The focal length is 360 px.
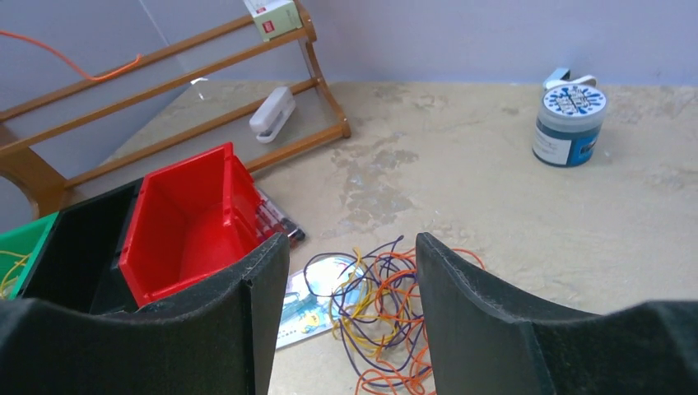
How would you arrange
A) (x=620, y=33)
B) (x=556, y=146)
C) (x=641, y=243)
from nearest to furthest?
(x=641, y=243) < (x=556, y=146) < (x=620, y=33)

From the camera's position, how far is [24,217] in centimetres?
63.2

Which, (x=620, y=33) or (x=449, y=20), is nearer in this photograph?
(x=620, y=33)

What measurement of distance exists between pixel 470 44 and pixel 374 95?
0.168 m

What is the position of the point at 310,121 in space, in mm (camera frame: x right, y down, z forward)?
(-75, -137, 596)

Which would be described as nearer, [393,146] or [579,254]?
[579,254]

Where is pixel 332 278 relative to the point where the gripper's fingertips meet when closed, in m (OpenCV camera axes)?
(-0.024, 0.065, 0.233)

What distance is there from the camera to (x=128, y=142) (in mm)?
715

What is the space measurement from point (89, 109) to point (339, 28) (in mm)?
401

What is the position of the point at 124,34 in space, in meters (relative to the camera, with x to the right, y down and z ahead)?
(-0.479, -0.349, 0.732)

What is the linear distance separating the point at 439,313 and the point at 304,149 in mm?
439

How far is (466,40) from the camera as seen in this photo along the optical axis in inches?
20.92

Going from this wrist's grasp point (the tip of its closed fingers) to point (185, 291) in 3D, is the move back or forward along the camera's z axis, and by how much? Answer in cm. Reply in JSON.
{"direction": "back", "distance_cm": 6.3}

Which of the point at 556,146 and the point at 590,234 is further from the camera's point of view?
the point at 556,146

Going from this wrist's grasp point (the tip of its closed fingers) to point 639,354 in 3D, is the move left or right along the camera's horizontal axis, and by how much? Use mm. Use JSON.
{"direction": "right", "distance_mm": 31}

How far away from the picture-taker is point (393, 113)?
0.561 meters

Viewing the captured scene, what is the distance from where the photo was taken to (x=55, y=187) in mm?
590

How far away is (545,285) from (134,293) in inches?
15.41

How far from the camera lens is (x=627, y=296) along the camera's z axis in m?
0.302

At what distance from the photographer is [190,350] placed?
0.200 feet

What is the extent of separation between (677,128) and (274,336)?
50.8cm

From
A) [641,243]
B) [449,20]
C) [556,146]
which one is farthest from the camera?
[449,20]

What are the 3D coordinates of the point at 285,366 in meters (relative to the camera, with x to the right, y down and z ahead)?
(-0.066, 0.153, 0.333)

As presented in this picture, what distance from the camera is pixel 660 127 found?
1.362ft

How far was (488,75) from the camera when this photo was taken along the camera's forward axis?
0.555m

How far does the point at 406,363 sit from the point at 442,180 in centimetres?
22.2

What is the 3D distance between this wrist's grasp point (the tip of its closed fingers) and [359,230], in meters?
0.271
